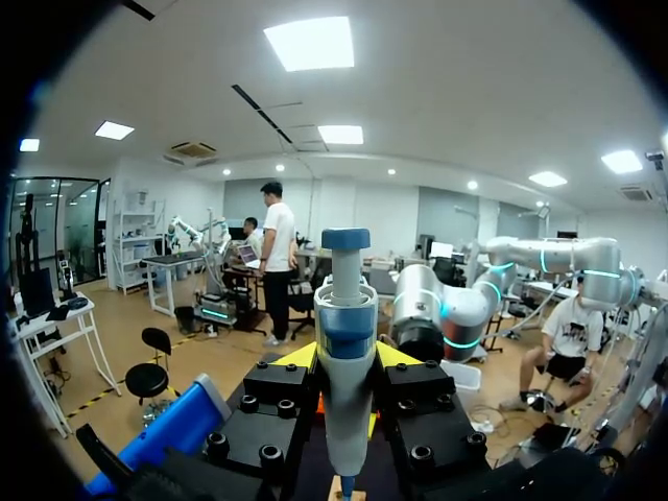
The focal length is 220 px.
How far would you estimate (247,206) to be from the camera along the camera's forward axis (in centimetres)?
552.1

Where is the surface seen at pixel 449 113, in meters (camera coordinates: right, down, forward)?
(1.130, -1.591, 1.803)

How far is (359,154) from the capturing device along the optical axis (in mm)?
3504

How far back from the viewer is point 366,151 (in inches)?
136.92

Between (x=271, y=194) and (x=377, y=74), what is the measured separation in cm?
150.7

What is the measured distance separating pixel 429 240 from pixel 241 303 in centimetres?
428.2

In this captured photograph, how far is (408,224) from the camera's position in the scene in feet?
17.157

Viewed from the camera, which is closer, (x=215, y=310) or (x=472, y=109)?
(x=472, y=109)

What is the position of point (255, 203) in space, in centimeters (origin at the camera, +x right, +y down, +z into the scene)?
(-239.8, -155.3, 549.1)

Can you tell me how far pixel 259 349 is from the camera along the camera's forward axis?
80.50 inches

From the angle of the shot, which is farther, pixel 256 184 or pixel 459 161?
pixel 256 184

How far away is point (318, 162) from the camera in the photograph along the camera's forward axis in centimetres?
397.0

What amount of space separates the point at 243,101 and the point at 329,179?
340.4cm

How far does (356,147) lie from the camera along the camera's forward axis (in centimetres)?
334.2

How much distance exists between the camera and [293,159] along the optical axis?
12.320ft

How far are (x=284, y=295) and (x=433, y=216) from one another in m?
4.385
